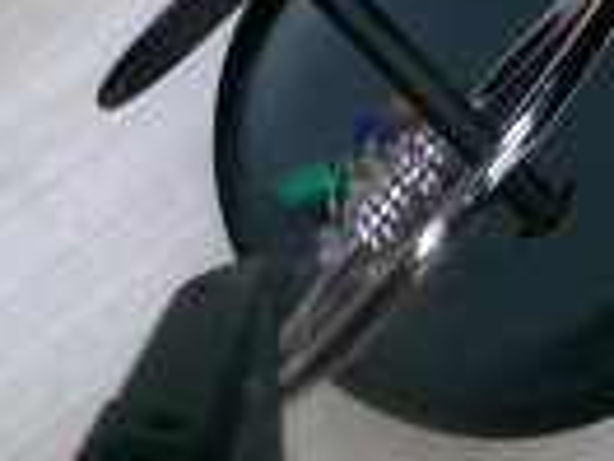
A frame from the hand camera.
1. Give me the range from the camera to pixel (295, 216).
~0.288 meters
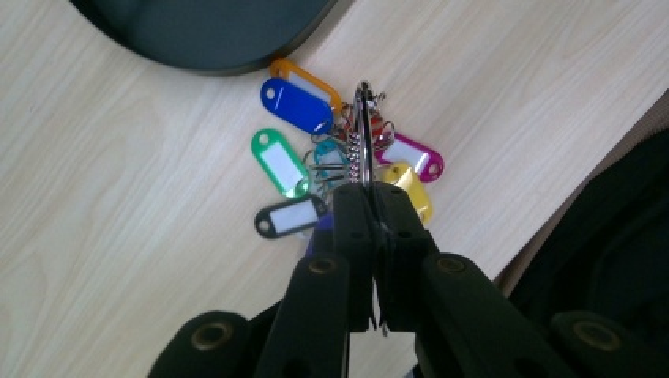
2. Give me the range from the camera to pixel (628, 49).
~0.218 meters
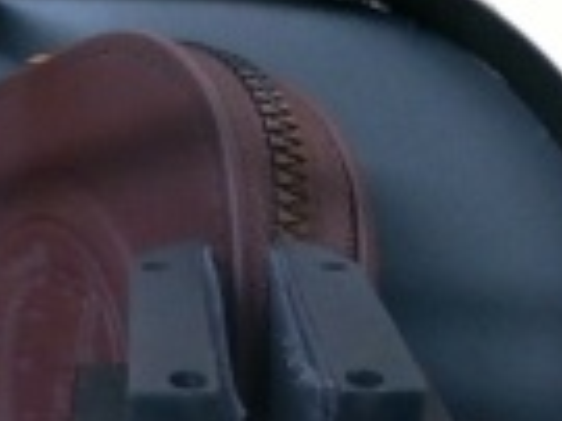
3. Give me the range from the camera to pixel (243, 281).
~0.109 meters
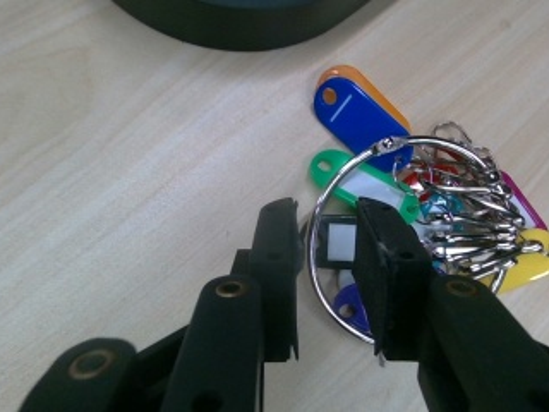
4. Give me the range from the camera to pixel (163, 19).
~0.146 meters
